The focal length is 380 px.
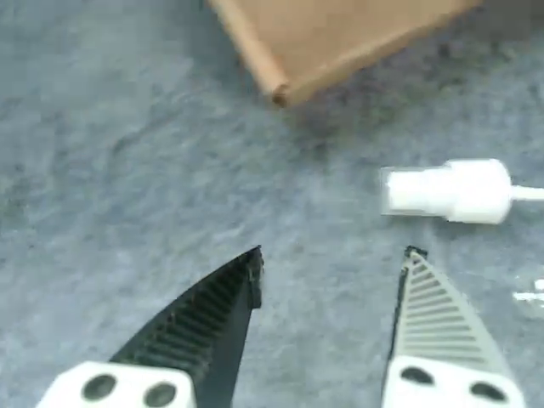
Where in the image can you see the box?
[340, 42]

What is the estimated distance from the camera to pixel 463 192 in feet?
0.450

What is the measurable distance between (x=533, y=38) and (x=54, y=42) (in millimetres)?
183

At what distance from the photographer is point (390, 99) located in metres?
0.148

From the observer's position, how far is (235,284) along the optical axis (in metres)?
0.114

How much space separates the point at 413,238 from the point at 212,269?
8.4cm

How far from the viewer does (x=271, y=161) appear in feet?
0.505

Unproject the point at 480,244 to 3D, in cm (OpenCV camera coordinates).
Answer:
(8.4, 1.6, 15.4)

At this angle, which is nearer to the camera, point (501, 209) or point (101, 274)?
point (501, 209)

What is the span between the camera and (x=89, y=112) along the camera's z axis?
15.5cm

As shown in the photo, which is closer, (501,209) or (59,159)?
(501,209)

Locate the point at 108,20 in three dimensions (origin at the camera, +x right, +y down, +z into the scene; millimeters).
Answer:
(-63, -71, 150)

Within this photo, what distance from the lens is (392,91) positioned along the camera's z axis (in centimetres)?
14.7

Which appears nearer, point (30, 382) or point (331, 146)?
point (331, 146)

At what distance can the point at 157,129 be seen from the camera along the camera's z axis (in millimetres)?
155

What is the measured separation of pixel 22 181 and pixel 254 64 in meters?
0.117

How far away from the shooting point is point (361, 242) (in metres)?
0.157

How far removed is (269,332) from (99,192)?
93mm

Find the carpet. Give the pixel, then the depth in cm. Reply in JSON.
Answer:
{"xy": [127, 152], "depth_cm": 15.7}
